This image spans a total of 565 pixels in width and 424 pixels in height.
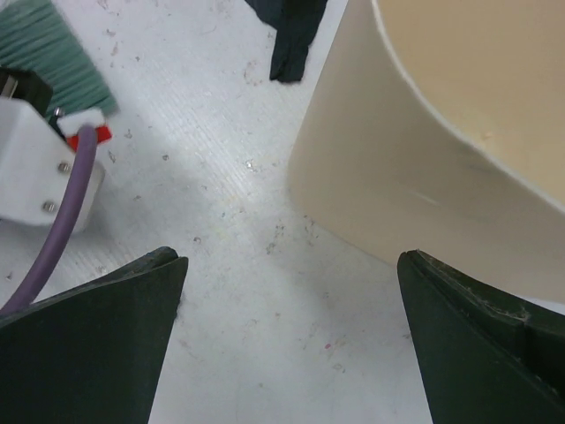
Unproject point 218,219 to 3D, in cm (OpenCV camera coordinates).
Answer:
(-5.6, 0.7, 34.1)

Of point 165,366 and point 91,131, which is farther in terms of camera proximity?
point 165,366

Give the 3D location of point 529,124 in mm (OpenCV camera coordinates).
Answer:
(218, -78, 327)

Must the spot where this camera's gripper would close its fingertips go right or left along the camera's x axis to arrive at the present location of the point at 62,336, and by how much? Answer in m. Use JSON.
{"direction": "left", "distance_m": 0.045}

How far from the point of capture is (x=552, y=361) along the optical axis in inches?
2.34

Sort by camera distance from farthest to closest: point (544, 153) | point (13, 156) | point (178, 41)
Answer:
point (178, 41) > point (544, 153) > point (13, 156)

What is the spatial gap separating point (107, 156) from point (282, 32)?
0.650 feet

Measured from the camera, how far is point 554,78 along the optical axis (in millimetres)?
290

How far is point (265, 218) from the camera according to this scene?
13.62 inches

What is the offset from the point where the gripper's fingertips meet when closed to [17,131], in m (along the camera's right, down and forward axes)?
(-0.128, -0.056, 0.034)

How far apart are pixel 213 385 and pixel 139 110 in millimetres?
246

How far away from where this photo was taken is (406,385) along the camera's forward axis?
1.128ft

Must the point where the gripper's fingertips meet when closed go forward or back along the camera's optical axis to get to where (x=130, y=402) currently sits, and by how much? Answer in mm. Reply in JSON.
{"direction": "back", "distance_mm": 44}

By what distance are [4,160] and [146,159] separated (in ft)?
0.525

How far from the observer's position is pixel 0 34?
1.092 feet

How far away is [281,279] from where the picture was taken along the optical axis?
342 millimetres

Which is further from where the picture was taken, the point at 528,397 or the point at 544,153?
the point at 544,153

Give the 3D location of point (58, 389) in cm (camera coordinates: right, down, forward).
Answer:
(-4.3, 3.4, 7.4)

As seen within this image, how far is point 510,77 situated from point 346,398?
0.313 m

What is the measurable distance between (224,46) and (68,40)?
5.32 inches

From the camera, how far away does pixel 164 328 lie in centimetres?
13.3

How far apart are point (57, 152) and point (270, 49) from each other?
24.0 cm

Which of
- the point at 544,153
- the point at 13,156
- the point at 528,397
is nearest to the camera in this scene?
the point at 528,397

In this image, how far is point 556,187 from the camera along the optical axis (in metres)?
0.291

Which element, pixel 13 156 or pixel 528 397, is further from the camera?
pixel 13 156

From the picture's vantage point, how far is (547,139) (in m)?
0.309

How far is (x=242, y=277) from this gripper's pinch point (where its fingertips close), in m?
0.196
